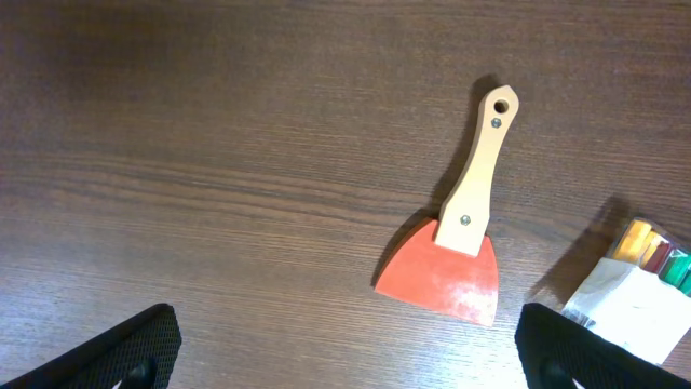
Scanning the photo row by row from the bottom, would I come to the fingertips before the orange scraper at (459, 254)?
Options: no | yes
yes
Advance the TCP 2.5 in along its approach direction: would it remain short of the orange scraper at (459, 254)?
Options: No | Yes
Yes
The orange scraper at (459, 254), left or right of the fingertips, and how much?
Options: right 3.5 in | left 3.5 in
right 3.5 in
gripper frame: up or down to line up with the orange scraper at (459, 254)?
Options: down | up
down
